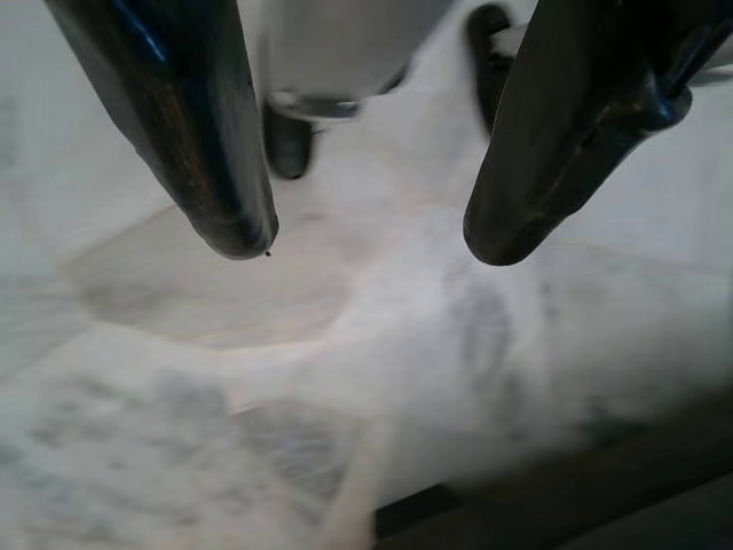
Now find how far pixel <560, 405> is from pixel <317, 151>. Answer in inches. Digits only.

23.5

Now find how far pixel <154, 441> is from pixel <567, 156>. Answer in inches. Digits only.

26.8

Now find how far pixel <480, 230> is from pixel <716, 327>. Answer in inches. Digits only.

39.2

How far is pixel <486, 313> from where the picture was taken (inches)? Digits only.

27.0

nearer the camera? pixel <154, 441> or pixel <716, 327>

pixel <154, 441>

